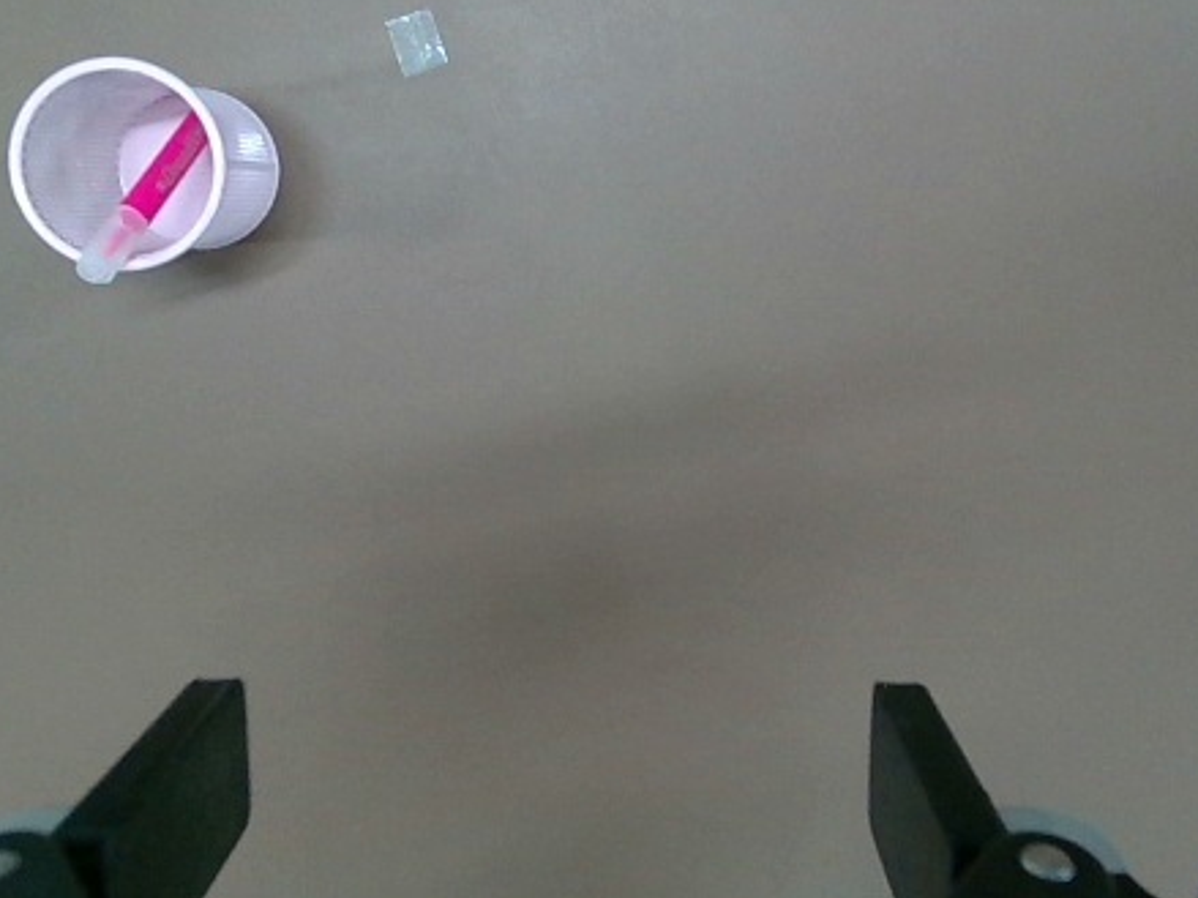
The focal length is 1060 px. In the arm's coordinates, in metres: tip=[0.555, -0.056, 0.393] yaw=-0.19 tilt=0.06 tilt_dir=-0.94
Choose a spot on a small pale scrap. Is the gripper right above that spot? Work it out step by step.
Small pale scrap: at (418, 47)
Where the gripper would land: (580, 330)
Gap right in the image ≈ -0.079 m
Gap up in the image ≈ 0.147 m
Image right, in the arm's axes = (cos(yaw), sin(yaw)) = (cos(-0.19), sin(-0.19)) = (0.982, -0.189)
Image up, in the arm's axes = (-sin(yaw), cos(yaw)) = (0.189, 0.982)
Move = gap right × image right + gap up × image up = -0.079 × (0.982, -0.189) + 0.147 × (0.189, 0.982) = (-0.050, 0.159) m
New position = tip + move = (0.555, -0.056) + (-0.050, 0.159) = (0.505, 0.103) m
Length of the move = √((-0.050)² + 0.159²) = 0.167 m
Lined up (within 0.02 m)? 0.167 ≥ 0.02, so no
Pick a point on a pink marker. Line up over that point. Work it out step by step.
Pink marker: at (110, 252)
Where the gripper would land: (580, 330)
Gap right in the image ≈ -0.197 m
Gap up in the image ≈ 0.053 m
Image right, in the arm's axes = (cos(yaw), sin(yaw)) = (cos(-0.19), sin(-0.19)) = (0.982, -0.189)
Image up, in the arm's axes = (-sin(yaw), cos(yaw)) = (0.189, 0.982)
Move = gap right × image right + gap up × image up = -0.197 × (0.982, -0.189) + 0.053 × (0.189, 0.982) = (-0.183, 0.089) m
New position = tip + move = (0.555, -0.056) + (-0.183, 0.089) = (0.372, 0.033) m
Length of the move = √((-0.183)² + 0.089²) = 0.203 m
Already lined up (within 0.02 m)? 0.203 ≥ 0.02, so no
